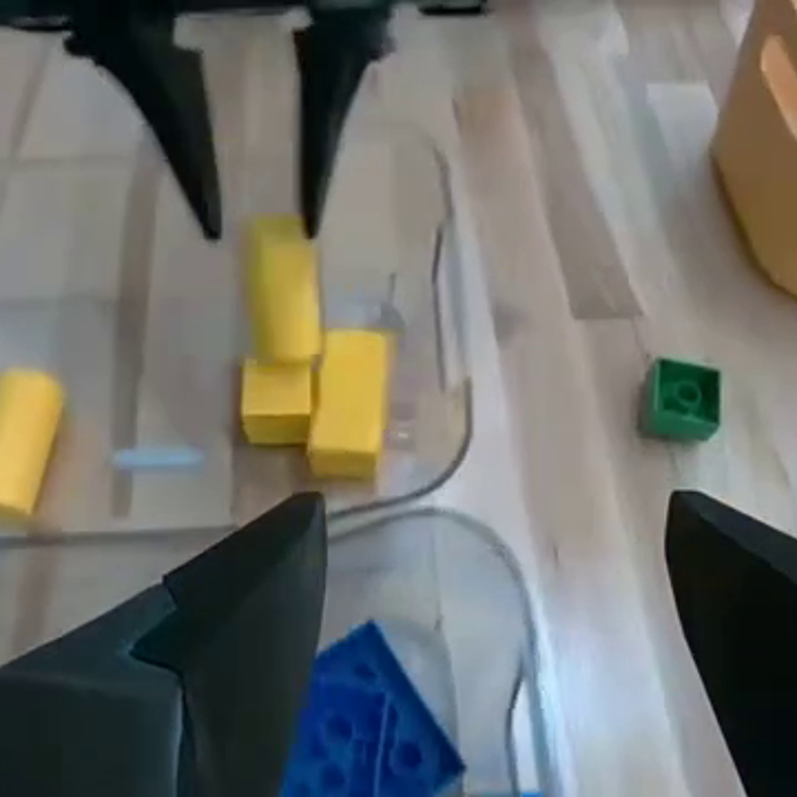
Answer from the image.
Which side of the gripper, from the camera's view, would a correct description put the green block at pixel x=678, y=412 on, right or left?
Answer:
Right
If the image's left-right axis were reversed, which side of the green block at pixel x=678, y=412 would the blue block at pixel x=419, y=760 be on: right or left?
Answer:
Right
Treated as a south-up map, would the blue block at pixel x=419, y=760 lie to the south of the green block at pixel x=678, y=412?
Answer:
No
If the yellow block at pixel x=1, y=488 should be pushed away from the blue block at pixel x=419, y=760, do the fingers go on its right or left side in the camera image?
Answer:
Right
